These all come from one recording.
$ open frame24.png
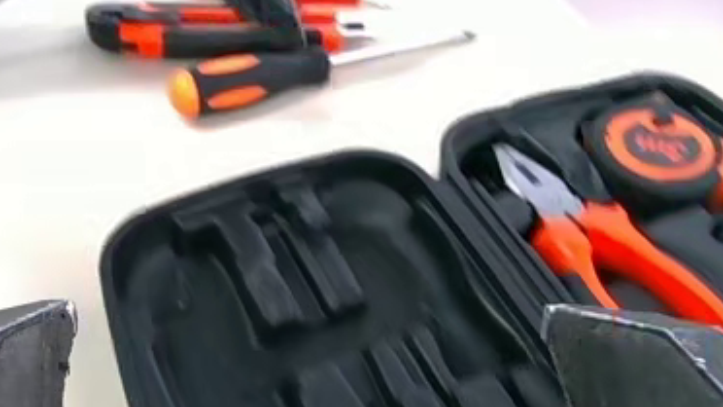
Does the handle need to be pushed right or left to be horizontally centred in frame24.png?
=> Right
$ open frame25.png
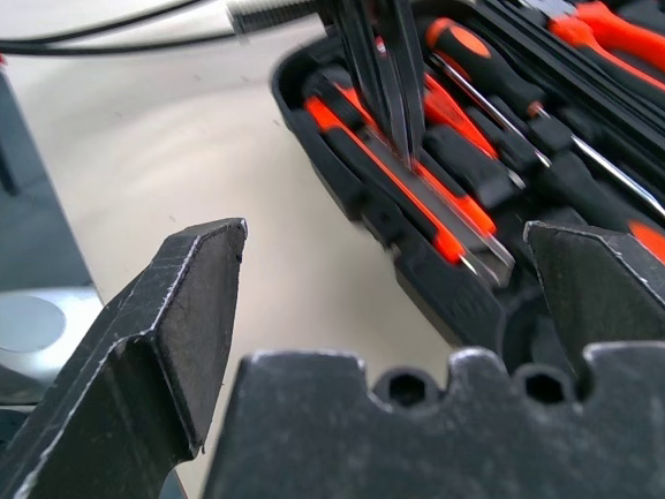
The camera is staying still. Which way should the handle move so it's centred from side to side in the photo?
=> Left
